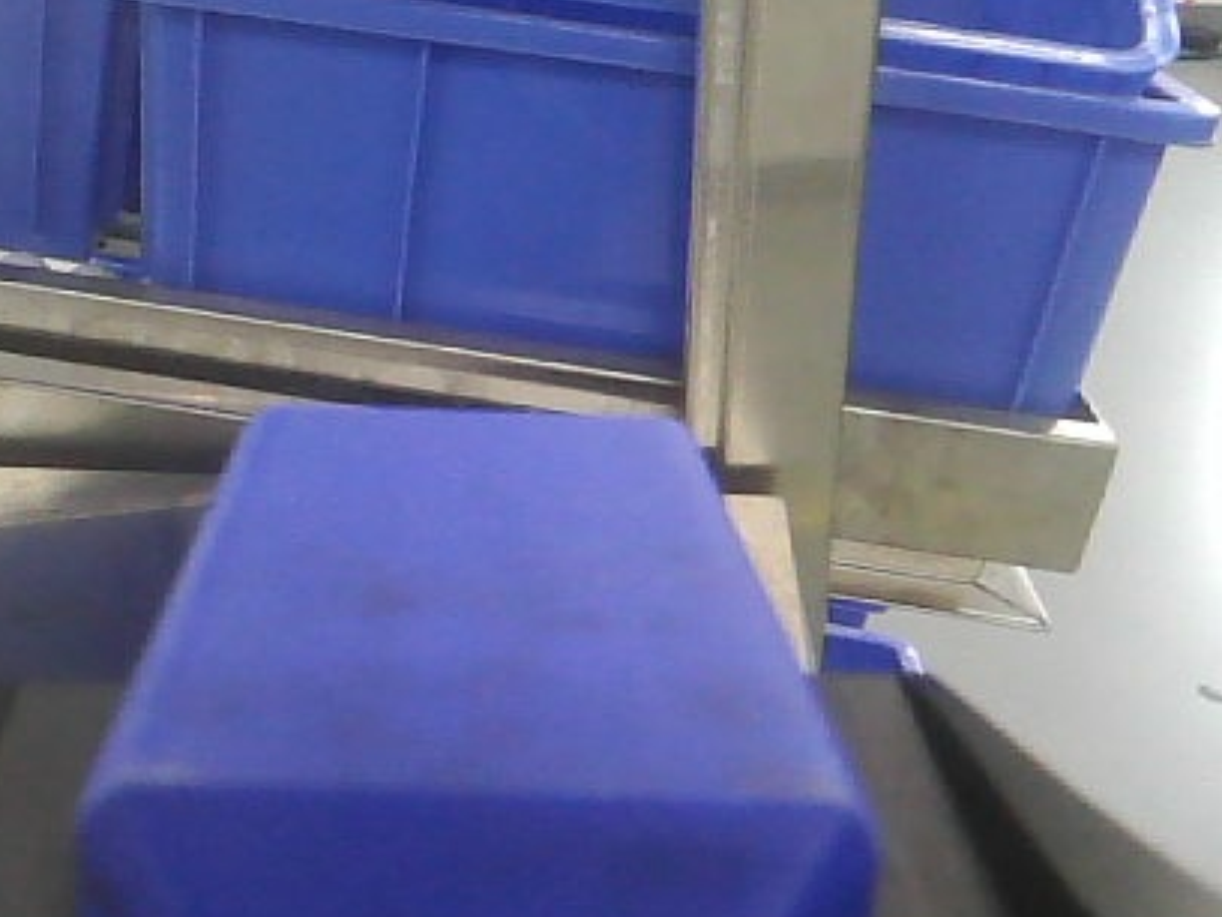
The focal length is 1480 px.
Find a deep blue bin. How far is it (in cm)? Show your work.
Location: (474, 822)
Edges: (94, 776), (852, 776)
Span in the image = 852 - 94 = 758 px
True span ~ 3.9 cm
Distance from the camera = focal length * true span / span in the image = 1480 * 3.9 / 758 = 7.6 cm
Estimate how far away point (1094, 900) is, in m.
0.081
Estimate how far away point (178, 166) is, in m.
0.672
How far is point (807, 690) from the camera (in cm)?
8.5
